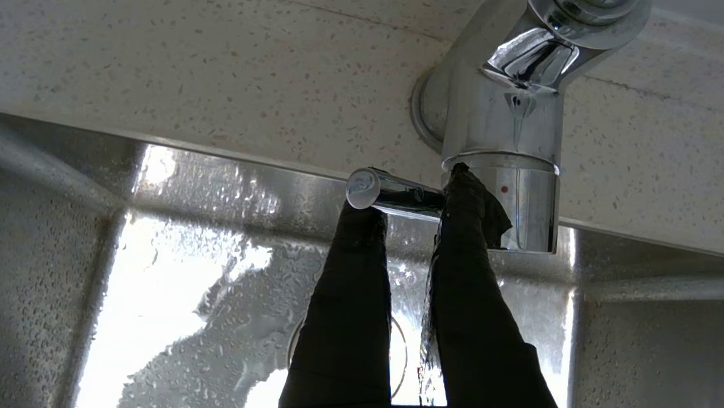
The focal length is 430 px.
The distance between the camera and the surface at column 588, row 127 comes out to 24.4 centimetres.
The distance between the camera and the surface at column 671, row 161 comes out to 25.1 centimetres.
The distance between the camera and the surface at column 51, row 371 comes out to 33.3 centimetres.
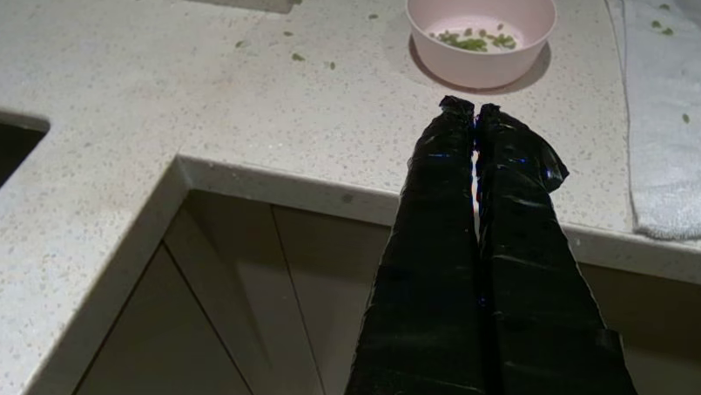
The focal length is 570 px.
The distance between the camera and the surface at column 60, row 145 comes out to 42.7 centimetres.
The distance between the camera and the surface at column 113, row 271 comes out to 37.2 centimetres.
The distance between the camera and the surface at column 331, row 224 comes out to 46.0 centimetres.
